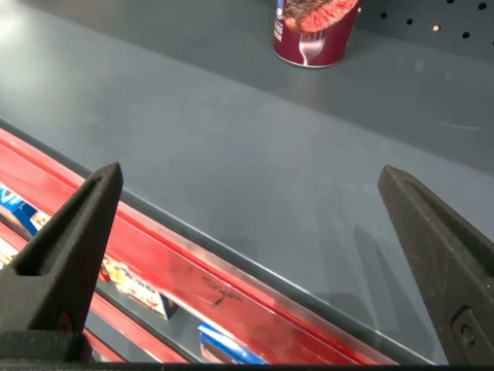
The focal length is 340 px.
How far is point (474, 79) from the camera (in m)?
0.310
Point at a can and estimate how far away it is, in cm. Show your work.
Location: (314, 24)
Edge pixels: (274, 34), (350, 34)
Apparent size = 350 − 274 = 76 px
Physical size ≈ 7.0 cm
Distance from the camera = focal length × physical size ÷ apparent size = 340 × 7.0 ÷ 76 = 31.3 cm
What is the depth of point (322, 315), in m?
0.164
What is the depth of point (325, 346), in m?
0.158
